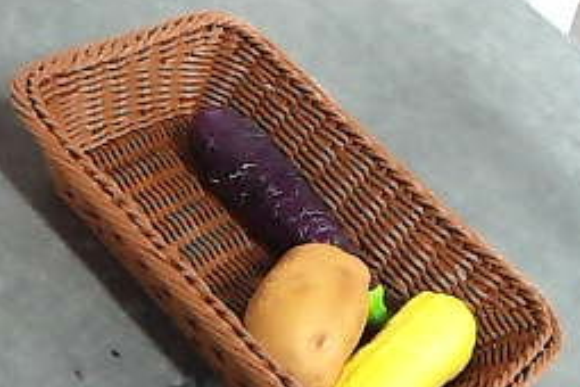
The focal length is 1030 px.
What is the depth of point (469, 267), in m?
0.57
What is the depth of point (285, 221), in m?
0.58
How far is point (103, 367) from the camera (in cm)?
51.2
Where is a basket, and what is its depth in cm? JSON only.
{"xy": [110, 105], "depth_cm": 59.5}
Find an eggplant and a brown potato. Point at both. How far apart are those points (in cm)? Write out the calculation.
Eggplant: at (239, 162), depth ~ 59.7 cm
Brown potato: at (305, 310), depth ~ 49.9 cm
Gap in the image plane ~ 8.1 cm
Depth gap = 59.7 - 49.9 = 9.8 cm
Straight-line distance = sqrt(gap in the image plane**2 + depth gap**2) = sqrt(8.1**2 + 9.8**2) = 12.7 cm
